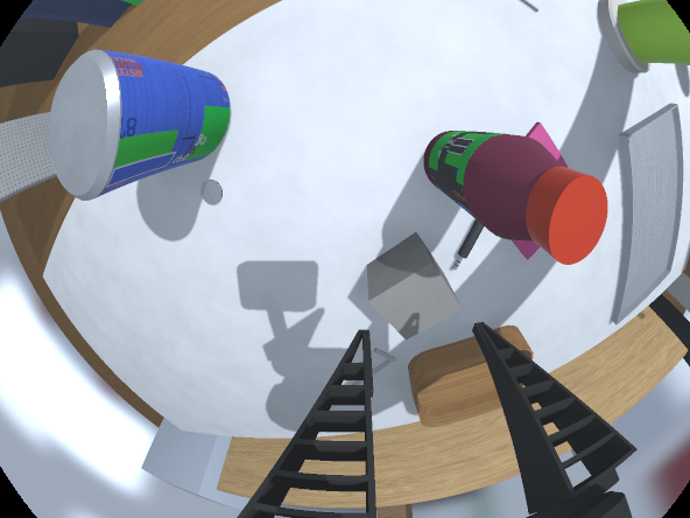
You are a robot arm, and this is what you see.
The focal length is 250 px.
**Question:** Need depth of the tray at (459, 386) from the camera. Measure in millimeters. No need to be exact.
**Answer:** 286 millimeters.

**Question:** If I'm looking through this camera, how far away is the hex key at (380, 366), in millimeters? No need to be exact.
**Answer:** 263 millimeters.

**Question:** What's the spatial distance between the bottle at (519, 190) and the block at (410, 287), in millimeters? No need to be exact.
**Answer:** 99 millimeters.

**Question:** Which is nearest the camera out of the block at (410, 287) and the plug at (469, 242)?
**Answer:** The block.

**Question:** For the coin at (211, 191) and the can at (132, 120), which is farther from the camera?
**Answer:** The coin.

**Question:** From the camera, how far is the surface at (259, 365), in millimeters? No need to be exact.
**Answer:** 281 millimeters.

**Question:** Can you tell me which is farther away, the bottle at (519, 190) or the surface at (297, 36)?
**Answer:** The surface at (297, 36).

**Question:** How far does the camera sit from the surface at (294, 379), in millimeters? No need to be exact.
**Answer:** 290 millimeters.

